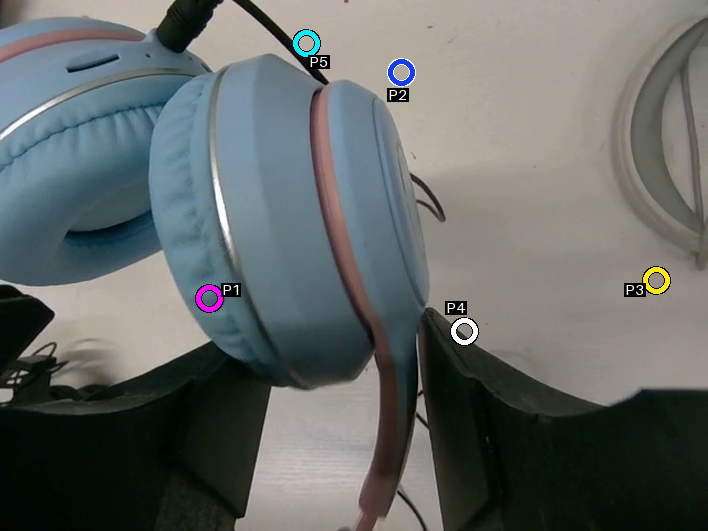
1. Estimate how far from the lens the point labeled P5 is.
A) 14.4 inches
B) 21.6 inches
A
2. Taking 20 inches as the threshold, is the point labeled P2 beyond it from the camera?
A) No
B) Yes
A
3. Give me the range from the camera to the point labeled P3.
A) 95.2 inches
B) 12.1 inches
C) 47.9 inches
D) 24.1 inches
B
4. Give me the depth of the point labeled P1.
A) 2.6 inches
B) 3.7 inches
B
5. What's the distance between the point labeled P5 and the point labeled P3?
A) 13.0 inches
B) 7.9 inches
A
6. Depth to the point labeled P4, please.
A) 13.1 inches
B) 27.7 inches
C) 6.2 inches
A
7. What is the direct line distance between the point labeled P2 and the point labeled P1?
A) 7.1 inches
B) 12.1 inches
B
